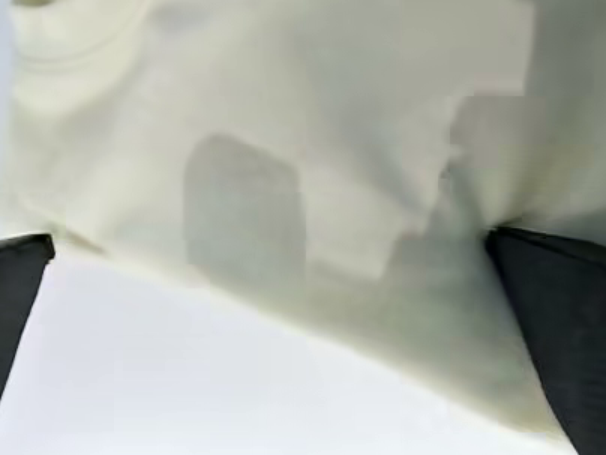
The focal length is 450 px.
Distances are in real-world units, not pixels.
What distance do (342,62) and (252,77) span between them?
0.074 feet

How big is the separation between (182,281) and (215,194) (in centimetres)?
2.6

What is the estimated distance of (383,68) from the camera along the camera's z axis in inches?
3.59

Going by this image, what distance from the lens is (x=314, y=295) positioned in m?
0.102

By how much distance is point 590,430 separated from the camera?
0.067 m

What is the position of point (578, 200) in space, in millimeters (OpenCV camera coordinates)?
(49, -5, 80)

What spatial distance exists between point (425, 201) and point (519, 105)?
0.024 meters

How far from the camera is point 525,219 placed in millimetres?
86

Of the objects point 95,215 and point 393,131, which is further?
point 95,215

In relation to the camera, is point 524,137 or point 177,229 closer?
point 524,137

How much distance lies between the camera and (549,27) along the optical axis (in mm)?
89

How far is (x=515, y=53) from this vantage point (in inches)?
3.71

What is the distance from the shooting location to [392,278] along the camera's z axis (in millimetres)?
94

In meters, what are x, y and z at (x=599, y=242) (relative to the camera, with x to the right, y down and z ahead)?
(0.051, 0.003, 0.079)

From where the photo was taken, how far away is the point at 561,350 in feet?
0.240

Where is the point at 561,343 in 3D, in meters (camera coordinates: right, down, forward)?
(0.042, 0.019, 0.073)

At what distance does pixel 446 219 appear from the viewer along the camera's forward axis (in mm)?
90

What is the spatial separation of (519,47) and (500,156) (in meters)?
0.026

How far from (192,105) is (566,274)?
3.55 inches

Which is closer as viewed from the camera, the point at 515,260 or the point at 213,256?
the point at 515,260

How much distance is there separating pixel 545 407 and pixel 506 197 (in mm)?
41
